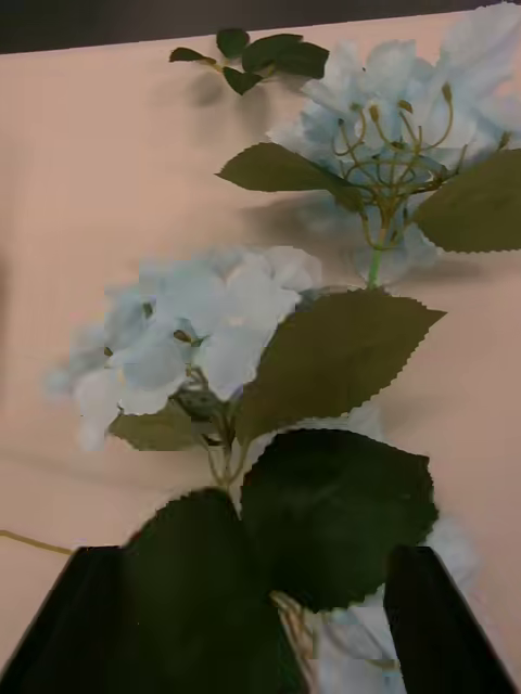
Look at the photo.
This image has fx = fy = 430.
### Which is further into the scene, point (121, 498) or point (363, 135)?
point (121, 498)

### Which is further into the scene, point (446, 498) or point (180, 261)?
point (180, 261)

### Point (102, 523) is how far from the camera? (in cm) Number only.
27.6

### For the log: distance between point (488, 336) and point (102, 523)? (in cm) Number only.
29.0

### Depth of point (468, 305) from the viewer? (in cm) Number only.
30.2

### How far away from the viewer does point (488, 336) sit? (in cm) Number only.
29.6

